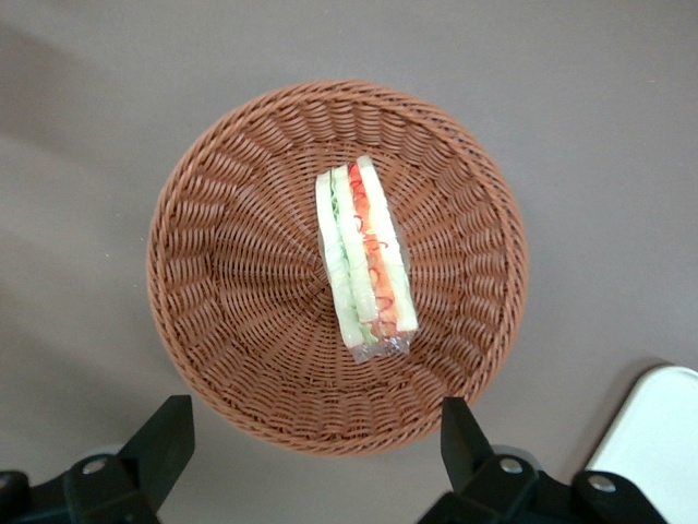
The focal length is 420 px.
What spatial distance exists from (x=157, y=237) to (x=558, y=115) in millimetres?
342

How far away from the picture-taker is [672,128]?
0.354 meters

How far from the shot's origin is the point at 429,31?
0.346 m

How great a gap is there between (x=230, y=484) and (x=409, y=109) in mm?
376

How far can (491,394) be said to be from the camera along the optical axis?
0.391m

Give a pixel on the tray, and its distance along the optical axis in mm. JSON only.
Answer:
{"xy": [660, 448], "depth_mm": 394}

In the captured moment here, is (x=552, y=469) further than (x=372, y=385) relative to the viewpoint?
Yes

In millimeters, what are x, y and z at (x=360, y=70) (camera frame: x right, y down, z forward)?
(7, -165, 352)

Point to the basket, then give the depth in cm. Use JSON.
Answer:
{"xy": [240, 328], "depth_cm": 37.6}

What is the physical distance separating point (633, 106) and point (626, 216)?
92 mm

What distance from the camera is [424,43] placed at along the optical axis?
0.348 meters

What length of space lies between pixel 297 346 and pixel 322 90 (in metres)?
0.211

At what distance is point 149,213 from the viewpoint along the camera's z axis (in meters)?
0.372

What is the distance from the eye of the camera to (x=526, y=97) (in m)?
0.353

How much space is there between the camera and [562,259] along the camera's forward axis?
1.221ft

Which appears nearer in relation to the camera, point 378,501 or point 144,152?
point 144,152

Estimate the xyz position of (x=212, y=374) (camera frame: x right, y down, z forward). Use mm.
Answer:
(-115, 88, 348)

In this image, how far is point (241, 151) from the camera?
32.8cm

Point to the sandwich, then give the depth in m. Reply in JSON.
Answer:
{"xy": [365, 257], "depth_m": 0.266}

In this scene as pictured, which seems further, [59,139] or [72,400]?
[72,400]
